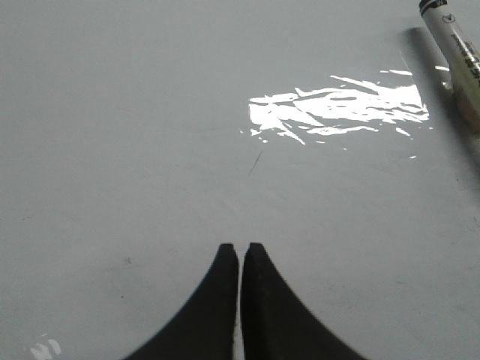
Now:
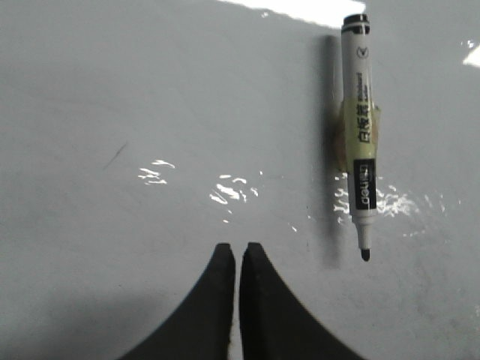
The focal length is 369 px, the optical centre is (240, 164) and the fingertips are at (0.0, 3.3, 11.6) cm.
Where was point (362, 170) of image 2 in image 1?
out of view
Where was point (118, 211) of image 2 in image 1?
[269, 209]
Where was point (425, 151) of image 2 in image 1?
out of view
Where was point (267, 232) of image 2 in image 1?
[421, 211]
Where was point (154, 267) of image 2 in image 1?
[313, 258]
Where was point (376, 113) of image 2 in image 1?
out of view
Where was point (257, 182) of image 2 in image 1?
[390, 164]
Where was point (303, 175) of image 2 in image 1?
[438, 149]
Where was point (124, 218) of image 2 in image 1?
[275, 214]
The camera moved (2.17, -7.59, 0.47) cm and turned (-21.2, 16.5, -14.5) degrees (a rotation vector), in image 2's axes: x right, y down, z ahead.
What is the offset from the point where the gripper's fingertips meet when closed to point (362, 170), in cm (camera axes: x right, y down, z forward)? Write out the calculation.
In image 1: out of view, so can't triangulate
Depth by eye ≈ 20.0 cm
Right of the camera = (x - centre x) * depth / focal length = (362 - 240) * 20.0 / 369 = 6.6 cm
Down from the camera = (y - centre y) * depth / focal length = (170 - 164) * 20.0 / 369 = 0.3 cm
Offset = (right, down, depth) - fingertips = (6.6, 0.3, 20.0) - (0.0, 3.3, 11.6) = (6.6, -3.0, 8.4) cm
Between the fingers? no
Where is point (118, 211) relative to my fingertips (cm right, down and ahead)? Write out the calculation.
In image 1: (269, 209)
Lens distortion: small
Without the rotation = (269, 209) rotated by (21.2, -16.5, 14.5) degrees = (166, 62)
Shift in y = 62 - 211 = -149 px
Pixels from centre = 62 - 164 = -102 px
Depth = (focal length * move down - pixels from centre * move ahead) / shift = (369 * (-7.59) - (-102) * 0.47) / (-149) = (-2800.71 - (-47.94)) / (-149) = -2752.77 / (-149) = 18.5 cm
Right of the camera = (x - centre x) * depth / focal length = (118 - 240) * 18.5 / 369 = -6.1 cm
Down from the camera = (y - centre y) * depth / focal length = (211 - 164) * 18.5 / 369 = 2.4 cm
Offset = (right, down, depth) - fingertips = (-6.1, 2.4, 18.5) - (0.0, 3.3, 11.6) = (-6.1, -0.9, 6.9) cm
Between the fingers? no
